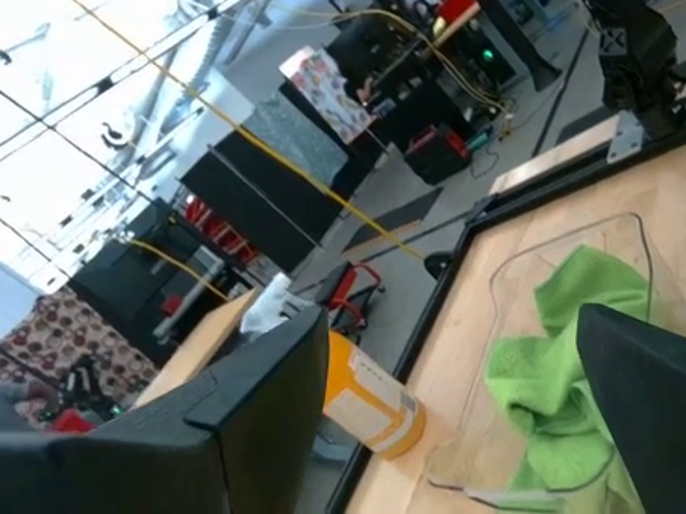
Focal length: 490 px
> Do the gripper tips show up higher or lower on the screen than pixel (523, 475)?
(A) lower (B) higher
(B) higher
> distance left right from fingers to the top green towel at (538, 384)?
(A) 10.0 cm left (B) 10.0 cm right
(B) 10.0 cm right
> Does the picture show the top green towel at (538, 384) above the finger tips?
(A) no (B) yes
(A) no
